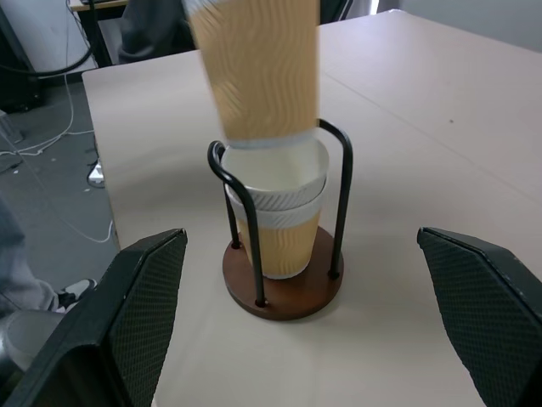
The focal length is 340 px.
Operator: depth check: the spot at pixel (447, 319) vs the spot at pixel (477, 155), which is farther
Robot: The spot at pixel (477, 155).
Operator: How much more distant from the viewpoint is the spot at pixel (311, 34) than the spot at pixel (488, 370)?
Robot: ~9.2 centimetres.
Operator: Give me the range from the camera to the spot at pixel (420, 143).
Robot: ~43.4 centimetres.
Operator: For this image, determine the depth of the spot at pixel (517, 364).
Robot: ~6.3 centimetres.
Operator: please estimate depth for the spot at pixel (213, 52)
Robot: ~16.4 centimetres.
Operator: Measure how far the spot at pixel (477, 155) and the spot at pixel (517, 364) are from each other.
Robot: ~41.3 centimetres.
